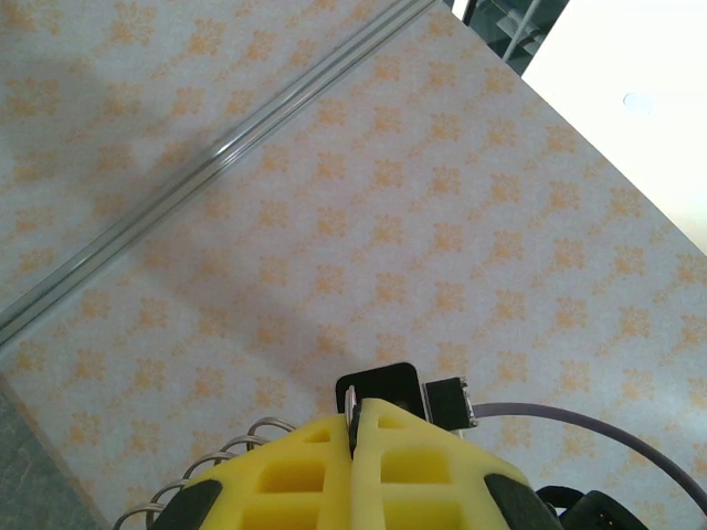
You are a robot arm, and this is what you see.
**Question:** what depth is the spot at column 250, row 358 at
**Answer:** Somewhere near 0.671 m.

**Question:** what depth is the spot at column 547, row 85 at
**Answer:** Somewhere near 2.298 m.

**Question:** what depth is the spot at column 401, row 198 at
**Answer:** Somewhere near 0.705 m.

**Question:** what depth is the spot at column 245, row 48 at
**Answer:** Somewhere near 0.567 m.

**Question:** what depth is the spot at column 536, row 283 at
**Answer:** Somewhere near 0.678 m.

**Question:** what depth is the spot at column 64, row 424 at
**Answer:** Somewhere near 0.659 m.

